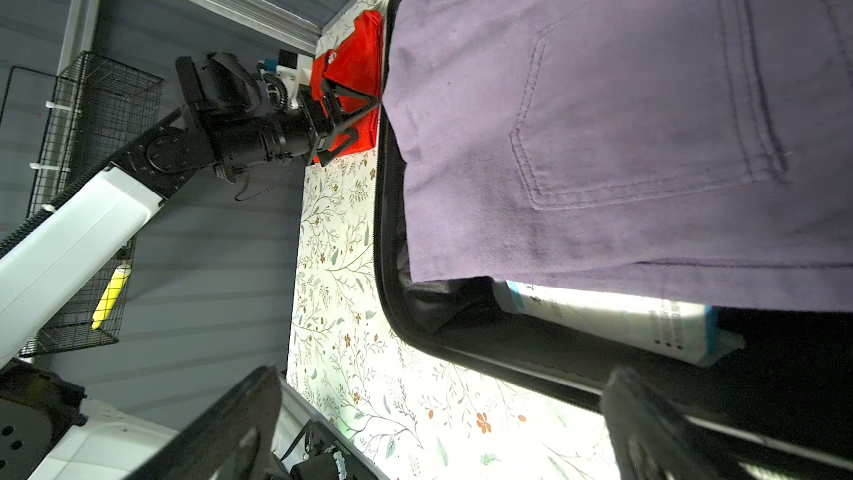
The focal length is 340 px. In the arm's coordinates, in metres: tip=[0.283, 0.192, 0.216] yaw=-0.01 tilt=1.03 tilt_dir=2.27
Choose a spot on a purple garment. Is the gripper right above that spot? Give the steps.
Purple garment: at (650, 104)
Going straight down, the gripper lands at: (632, 331)
Error right in the image ≈ 0.034 m
Error up in the image ≈ 0.112 m
Image right, in the arm's axes = (cos(yaw), sin(yaw)) = (cos(-0.01), sin(-0.01)) = (1.000, -0.010)
Image up, in the arm's axes = (-sin(yaw), cos(yaw)) = (0.010, 1.000)
Move = error right × image right + error up × image up = 0.034 × (1.000, -0.010) + 0.112 × (0.010, 1.000) = (0.035, 0.112) m
Goal = tip + move = (0.283, 0.192) + (0.035, 0.112) = (0.318, 0.304) m
Length of the move = √(0.035² + 0.112²) = 0.117 m
Lined up (within 0.02 m)? 0.117 ≥ 0.02, so no
